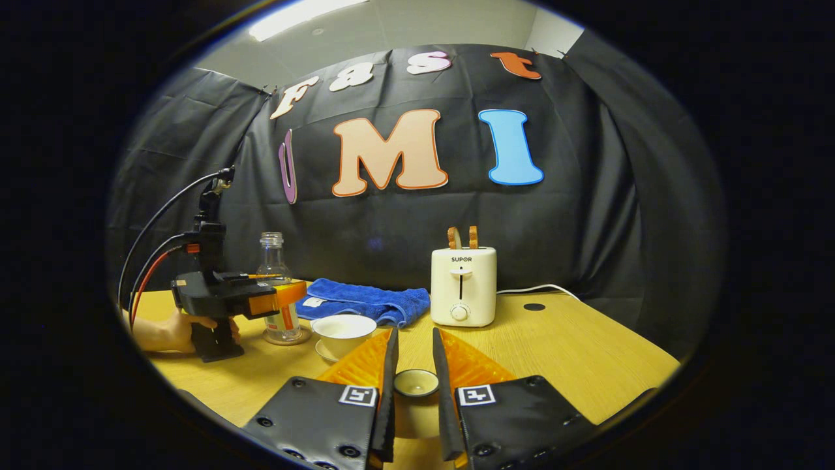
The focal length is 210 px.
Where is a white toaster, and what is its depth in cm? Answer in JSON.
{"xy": [462, 296], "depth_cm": 35.8}
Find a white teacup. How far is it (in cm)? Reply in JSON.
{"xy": [346, 328], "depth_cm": 25.8}
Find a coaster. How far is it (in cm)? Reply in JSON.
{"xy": [303, 338], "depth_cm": 28.1}
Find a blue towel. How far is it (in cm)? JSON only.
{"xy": [389, 307], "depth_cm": 41.1}
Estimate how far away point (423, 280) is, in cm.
63.3
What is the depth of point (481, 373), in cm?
7.8
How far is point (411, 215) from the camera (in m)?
0.61
